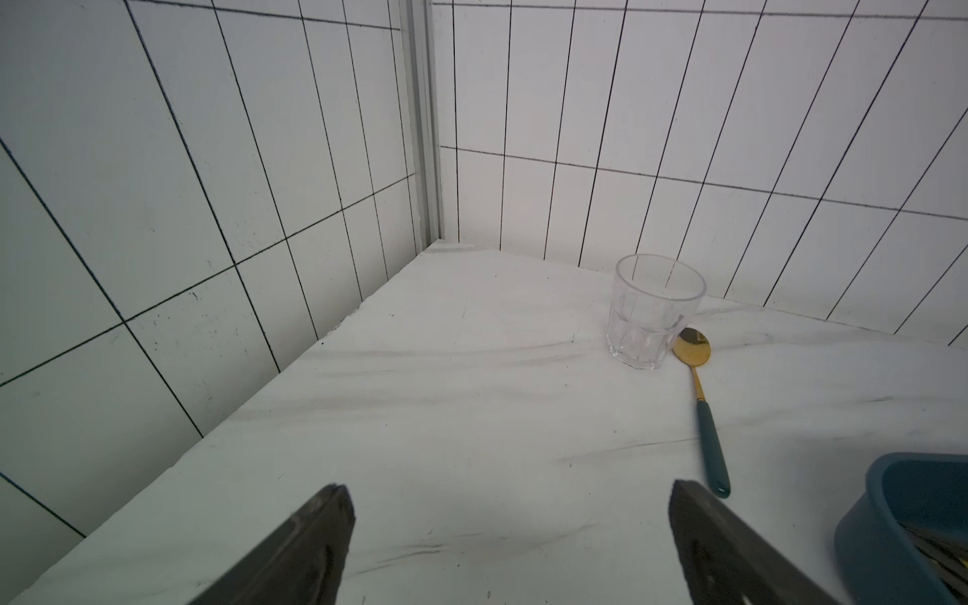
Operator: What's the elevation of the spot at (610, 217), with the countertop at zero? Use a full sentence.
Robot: Measured up from the countertop, the spot at (610, 217) is at 0.075 m.
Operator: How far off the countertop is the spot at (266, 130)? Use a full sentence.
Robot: Relative to the countertop, the height of the spot at (266, 130) is 0.181 m.
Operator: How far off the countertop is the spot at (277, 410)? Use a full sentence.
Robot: Relative to the countertop, the height of the spot at (277, 410) is 0.000 m.
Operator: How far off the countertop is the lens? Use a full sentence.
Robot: The camera is 0.245 m above the countertop.
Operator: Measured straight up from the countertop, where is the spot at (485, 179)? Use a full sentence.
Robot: Relative to the countertop, the height of the spot at (485, 179) is 0.099 m.
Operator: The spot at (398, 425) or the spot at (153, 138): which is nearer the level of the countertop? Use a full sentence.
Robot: Of the spot at (398, 425) and the spot at (153, 138), the spot at (398, 425) is lower.
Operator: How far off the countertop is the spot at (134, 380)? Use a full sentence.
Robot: The spot at (134, 380) is 0.037 m above the countertop.
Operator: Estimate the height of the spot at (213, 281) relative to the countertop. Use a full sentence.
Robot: Measured up from the countertop, the spot at (213, 281) is at 0.078 m.
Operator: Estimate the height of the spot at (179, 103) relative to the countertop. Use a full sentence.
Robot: Measured up from the countertop, the spot at (179, 103) is at 0.206 m.
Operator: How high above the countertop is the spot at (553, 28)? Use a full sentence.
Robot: The spot at (553, 28) is 0.275 m above the countertop.
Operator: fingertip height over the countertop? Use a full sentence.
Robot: The tool tip's height over the countertop is 0.150 m.
